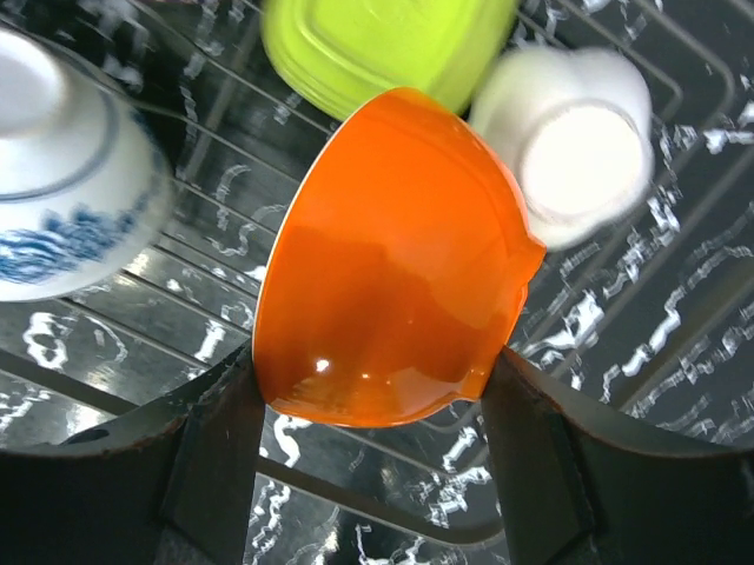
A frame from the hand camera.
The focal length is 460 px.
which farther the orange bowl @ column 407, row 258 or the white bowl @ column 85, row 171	the white bowl
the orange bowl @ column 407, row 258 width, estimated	2.5 inches
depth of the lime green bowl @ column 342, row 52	6.8 inches
